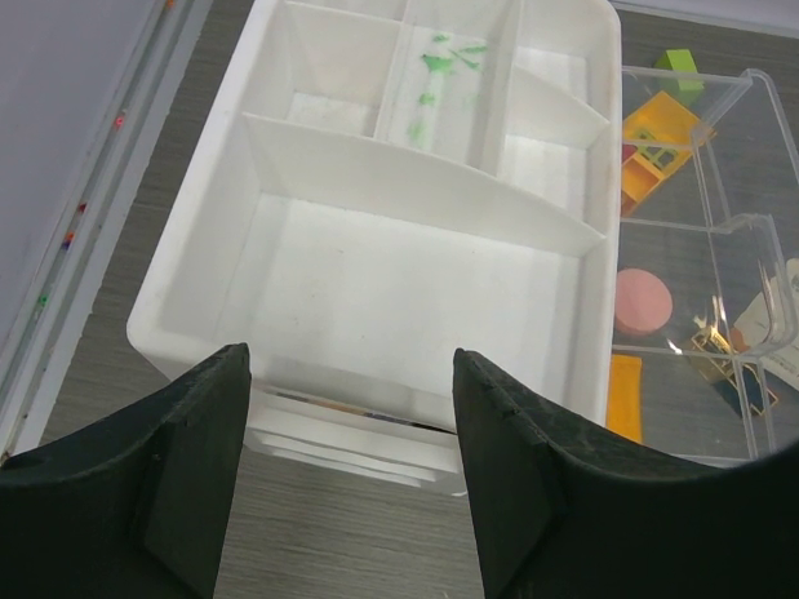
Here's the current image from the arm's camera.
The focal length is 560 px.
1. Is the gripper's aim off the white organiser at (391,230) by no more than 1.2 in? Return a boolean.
False
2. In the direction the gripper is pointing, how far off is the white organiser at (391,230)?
Measured along the approach axis, the fingertips are short of the white organiser at (391,230) by 103 mm.
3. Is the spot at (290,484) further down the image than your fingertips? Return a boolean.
True.
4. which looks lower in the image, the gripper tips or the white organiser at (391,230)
The gripper tips are lower in the image.
